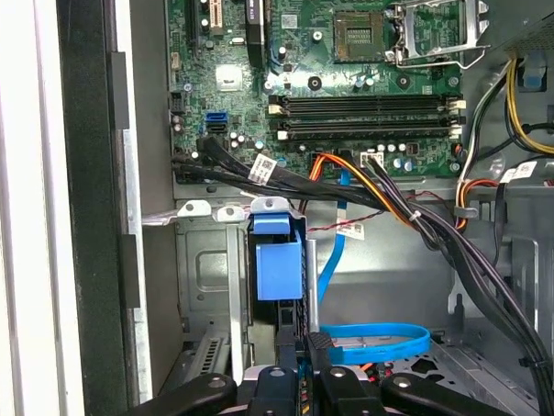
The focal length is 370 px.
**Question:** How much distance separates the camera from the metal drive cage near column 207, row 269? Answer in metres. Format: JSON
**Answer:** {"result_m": 0.323}

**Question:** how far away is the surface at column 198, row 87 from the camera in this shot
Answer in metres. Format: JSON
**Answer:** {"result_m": 0.304}

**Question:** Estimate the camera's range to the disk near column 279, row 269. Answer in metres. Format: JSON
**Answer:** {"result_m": 0.170}

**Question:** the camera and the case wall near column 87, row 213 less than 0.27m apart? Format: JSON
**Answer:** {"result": true}

